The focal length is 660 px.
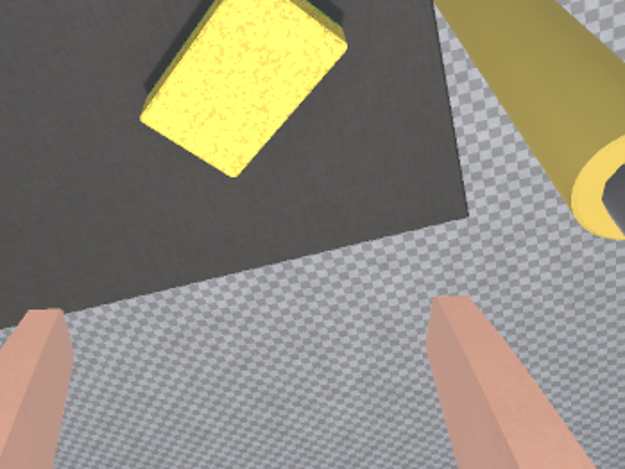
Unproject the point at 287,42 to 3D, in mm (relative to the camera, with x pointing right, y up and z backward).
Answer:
(-14, 106, -364)

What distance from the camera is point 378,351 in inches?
77.09

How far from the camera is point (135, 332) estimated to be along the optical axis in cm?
185.3

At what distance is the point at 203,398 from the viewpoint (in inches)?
80.54

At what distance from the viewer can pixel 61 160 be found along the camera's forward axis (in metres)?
0.436

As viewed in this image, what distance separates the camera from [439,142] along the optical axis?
45.0 cm

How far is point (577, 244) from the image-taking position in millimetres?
1755

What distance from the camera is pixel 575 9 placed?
1.378 m

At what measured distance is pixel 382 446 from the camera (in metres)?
2.239

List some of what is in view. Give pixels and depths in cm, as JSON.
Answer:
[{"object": "sponge", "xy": [244, 68], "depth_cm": 37.1}]
